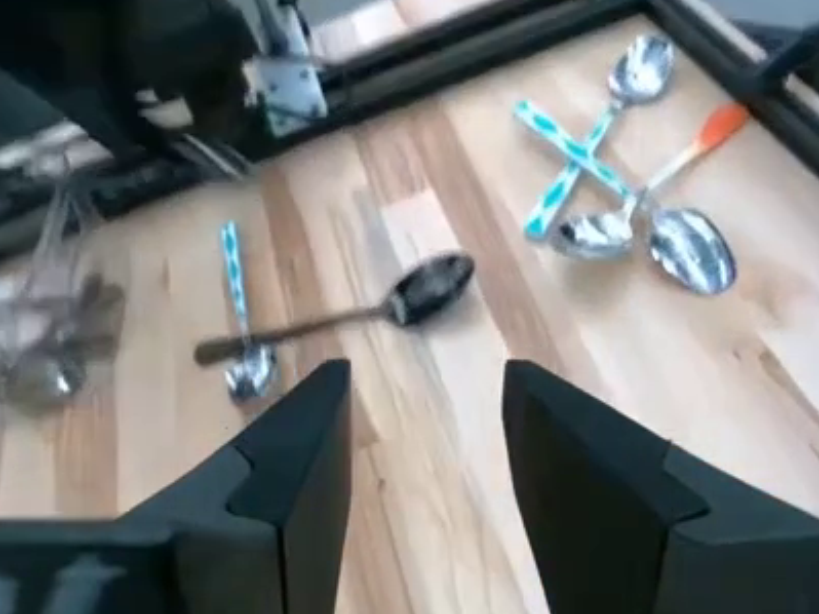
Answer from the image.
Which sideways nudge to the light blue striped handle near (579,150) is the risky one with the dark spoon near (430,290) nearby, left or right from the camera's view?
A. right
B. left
B. left
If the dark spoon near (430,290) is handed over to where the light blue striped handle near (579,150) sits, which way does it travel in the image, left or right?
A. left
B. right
B. right
